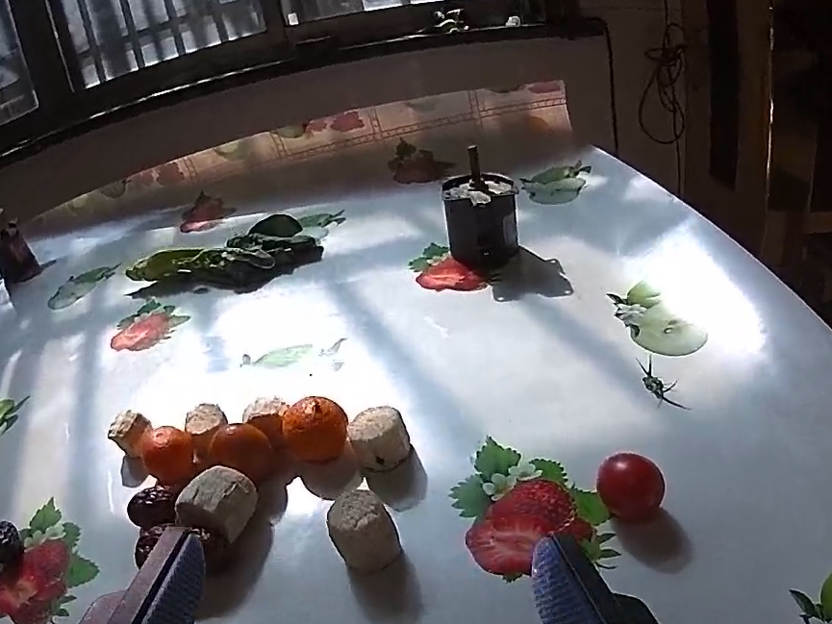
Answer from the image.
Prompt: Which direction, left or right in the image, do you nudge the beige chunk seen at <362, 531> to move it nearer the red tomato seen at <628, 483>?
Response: right

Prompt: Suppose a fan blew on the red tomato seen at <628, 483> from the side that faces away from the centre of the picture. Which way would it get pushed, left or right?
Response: left

